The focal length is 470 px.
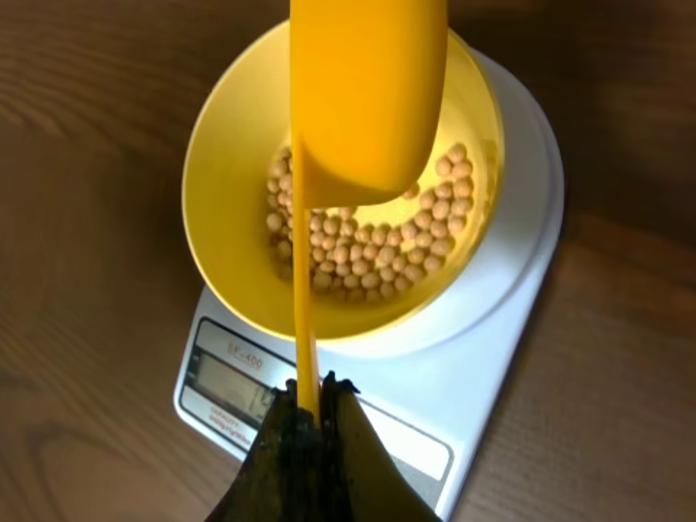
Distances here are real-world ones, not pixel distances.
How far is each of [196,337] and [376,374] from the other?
103mm

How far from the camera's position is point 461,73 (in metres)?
0.152

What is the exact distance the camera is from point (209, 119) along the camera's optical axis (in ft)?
0.603

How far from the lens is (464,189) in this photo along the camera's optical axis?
181 mm

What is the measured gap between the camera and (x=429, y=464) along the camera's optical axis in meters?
0.196

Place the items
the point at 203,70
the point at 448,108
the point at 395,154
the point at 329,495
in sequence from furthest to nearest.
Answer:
the point at 203,70, the point at 448,108, the point at 395,154, the point at 329,495

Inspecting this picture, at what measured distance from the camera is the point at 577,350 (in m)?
0.201

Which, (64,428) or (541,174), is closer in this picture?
(541,174)

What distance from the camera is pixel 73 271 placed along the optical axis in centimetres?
32.3

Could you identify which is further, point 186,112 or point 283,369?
point 186,112

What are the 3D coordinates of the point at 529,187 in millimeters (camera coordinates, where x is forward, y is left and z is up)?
(181, -67, 27)

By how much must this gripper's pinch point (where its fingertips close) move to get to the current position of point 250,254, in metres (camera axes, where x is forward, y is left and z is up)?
(0.099, 0.031, 0.037)

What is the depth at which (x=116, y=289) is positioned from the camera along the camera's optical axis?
11.96 inches

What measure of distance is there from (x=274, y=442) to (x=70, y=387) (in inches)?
11.89

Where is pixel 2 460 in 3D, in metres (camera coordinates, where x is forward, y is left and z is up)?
(0.328, 0.261, -0.151)

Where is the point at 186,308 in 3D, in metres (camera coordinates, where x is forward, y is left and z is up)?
(0.279, 0.099, -0.029)

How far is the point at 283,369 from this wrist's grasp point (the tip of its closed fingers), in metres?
0.134

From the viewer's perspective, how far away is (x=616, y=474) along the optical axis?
19.1cm

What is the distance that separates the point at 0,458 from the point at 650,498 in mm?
405

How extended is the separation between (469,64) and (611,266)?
0.108 m

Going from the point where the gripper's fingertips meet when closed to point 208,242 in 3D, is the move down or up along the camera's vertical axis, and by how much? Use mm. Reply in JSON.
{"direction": "up", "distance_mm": 42}

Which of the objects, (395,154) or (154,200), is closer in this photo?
(395,154)

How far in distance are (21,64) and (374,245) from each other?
0.392 meters

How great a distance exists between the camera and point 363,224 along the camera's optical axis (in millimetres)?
197

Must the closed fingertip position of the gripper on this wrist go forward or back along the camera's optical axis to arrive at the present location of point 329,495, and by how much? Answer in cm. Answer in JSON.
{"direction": "back", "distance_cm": 3.1}

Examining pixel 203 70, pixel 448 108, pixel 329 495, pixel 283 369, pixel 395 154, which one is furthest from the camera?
pixel 203 70

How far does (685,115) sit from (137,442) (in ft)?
1.066
